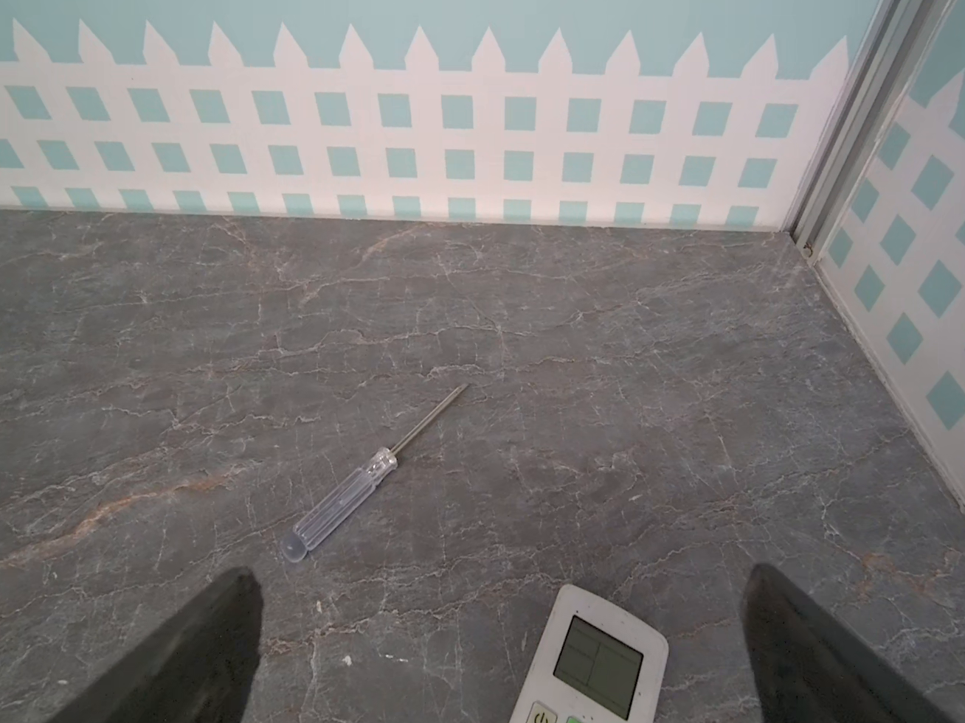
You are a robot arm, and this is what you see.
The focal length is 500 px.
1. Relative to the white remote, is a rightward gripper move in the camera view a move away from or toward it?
toward
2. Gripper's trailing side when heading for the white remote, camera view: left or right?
left
